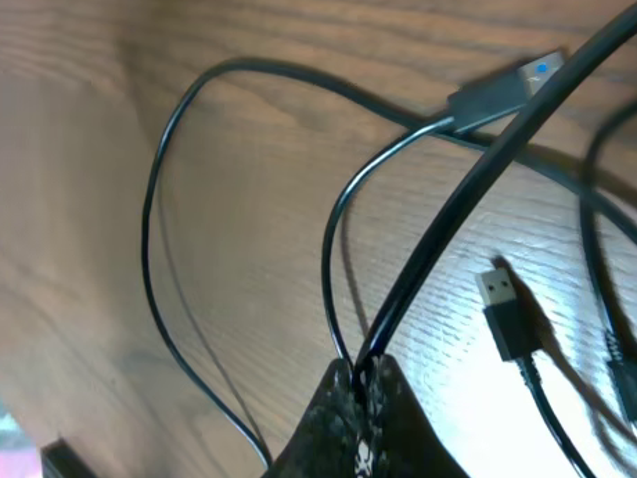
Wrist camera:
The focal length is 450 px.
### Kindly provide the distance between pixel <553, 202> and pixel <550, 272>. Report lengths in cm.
roughly 2.5 centimeters

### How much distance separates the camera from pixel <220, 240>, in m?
I'd say 0.273 meters.

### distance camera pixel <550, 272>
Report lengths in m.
It's 0.154 meters away.

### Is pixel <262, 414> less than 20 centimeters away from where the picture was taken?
no

